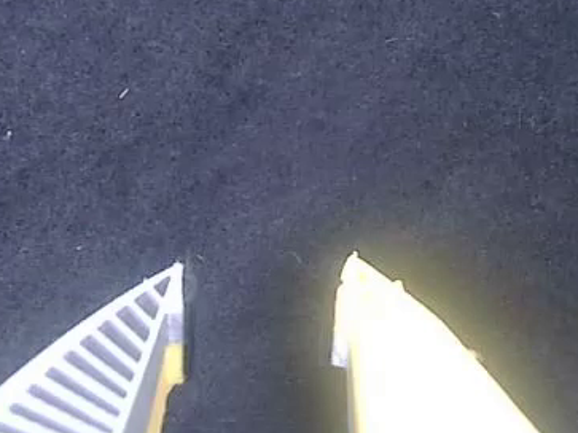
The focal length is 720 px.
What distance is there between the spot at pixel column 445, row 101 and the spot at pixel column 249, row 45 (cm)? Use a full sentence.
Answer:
Between the spot at pixel column 445, row 101 and the spot at pixel column 249, row 45, the distance is 4.6 centimetres.
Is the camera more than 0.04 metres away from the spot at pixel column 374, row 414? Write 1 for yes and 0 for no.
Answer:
1
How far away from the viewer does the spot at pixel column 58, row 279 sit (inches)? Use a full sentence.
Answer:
The range from the camera to the spot at pixel column 58, row 279 is 6.2 inches.
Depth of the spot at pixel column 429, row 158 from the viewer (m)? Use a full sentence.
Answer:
The spot at pixel column 429, row 158 sits 0.165 metres from the camera.
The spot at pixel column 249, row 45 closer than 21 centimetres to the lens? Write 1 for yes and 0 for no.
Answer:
1
